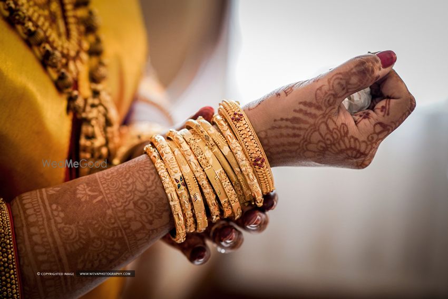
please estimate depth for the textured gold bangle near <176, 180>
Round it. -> 10 inches
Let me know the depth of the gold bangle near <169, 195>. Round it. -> 10 inches
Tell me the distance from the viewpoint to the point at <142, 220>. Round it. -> 10 inches
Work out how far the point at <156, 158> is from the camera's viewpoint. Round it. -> 10 inches
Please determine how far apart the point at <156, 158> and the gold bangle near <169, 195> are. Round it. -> 1 inch
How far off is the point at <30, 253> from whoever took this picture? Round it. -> 9 inches
